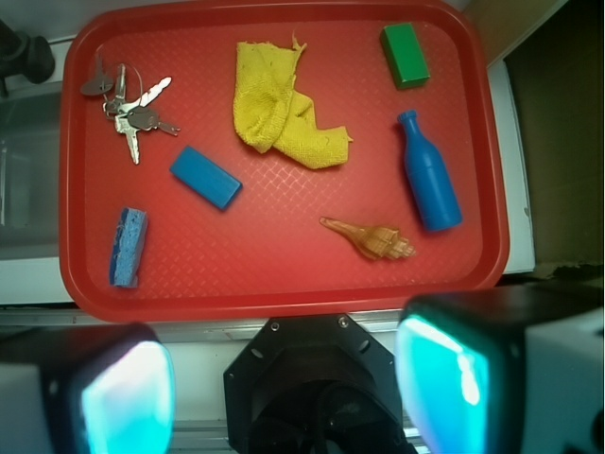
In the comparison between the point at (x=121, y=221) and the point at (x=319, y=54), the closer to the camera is the point at (x=121, y=221).
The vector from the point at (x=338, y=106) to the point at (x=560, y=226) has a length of 24.3 cm.
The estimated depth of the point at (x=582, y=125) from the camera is 24.2 cm.
